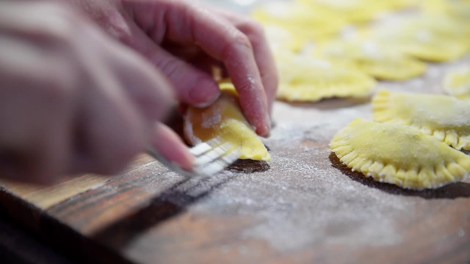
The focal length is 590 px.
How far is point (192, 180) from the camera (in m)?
0.329
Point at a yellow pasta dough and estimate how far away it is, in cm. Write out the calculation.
Location: (374, 58)
Opposite edges: (320, 48), (425, 71)
Span in pixels = √((425 − 320)² + (71 − 48)²) = 107 px
True span ≈ 9.6 cm
Distance from the camera = focal length × true span ÷ span in pixels = 590 × 9.6 ÷ 107 = 52.9 cm
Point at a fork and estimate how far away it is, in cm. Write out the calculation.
Location: (204, 157)
Opposite edges: (149, 154), (239, 154)
Span in pixels = 239 − 149 = 90 px
True span ≈ 5.2 cm
Distance from the camera = focal length × true span ÷ span in pixels = 590 × 5.2 ÷ 90 = 34.1 cm
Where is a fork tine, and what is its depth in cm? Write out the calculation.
Location: (218, 164)
Opposite edges: (198, 173), (238, 153)
Span in pixels = √((238 − 198)² + (173 − 153)²) = 45 px
True span ≈ 2.6 cm
Distance from the camera = focal length × true span ÷ span in pixels = 590 × 2.6 ÷ 45 = 34.1 cm
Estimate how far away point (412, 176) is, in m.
0.331
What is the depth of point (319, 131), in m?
0.403
